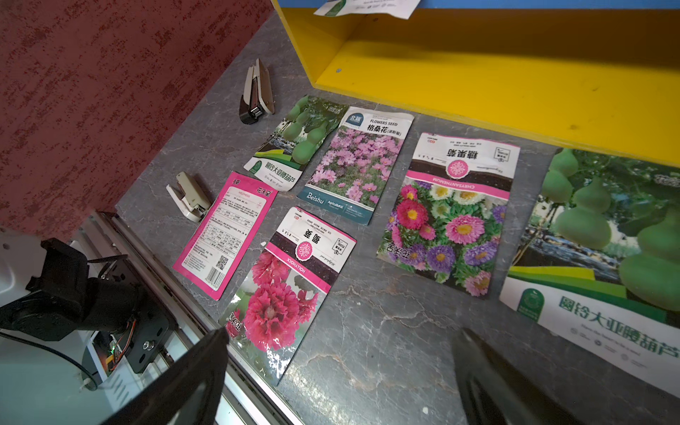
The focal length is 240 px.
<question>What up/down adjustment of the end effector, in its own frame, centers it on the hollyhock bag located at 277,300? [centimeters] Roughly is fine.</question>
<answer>Move the gripper 14 centimeters down.</answer>
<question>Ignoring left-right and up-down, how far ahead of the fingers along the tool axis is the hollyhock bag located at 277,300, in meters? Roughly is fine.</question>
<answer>The hollyhock bag located at 277,300 is 0.16 meters ahead.</answer>
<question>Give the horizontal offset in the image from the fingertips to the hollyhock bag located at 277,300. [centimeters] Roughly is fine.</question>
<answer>Best guess: 7 centimeters to the left.</answer>
